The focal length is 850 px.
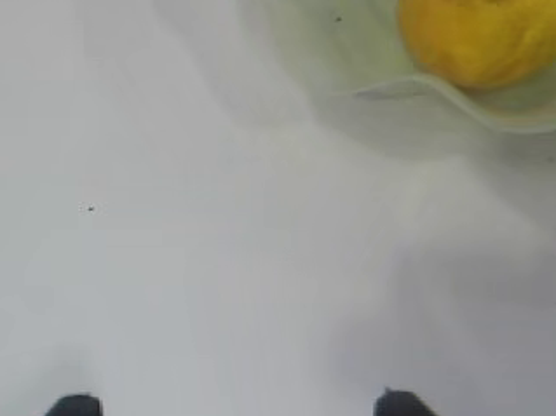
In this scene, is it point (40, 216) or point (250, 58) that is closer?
point (40, 216)

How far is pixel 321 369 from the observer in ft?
0.985

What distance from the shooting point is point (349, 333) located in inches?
12.04

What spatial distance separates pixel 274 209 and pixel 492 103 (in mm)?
92

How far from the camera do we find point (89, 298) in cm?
32.1

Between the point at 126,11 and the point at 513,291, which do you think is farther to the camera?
the point at 126,11

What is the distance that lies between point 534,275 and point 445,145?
0.062m

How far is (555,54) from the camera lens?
0.319 m

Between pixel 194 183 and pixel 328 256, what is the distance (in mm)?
63

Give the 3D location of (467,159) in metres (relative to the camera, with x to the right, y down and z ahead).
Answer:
(0.072, -0.019, 0.335)

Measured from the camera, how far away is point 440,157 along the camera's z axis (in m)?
0.336

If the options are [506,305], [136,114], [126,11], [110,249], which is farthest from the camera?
[126,11]

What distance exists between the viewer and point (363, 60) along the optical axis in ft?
1.173

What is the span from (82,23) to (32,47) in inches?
0.99

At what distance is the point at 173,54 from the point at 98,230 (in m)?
0.088

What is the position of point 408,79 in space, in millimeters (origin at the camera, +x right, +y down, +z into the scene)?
(42, -41, 280)

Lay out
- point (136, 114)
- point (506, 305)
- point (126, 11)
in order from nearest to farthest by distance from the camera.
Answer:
point (506, 305) → point (136, 114) → point (126, 11)

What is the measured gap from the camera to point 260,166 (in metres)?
0.342

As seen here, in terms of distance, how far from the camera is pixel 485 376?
0.967ft

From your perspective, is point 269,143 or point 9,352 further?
point 269,143

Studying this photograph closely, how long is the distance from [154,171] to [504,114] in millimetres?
136

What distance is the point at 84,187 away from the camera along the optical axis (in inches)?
13.57

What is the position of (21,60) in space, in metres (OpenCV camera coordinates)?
(-0.114, -0.066, 0.378)
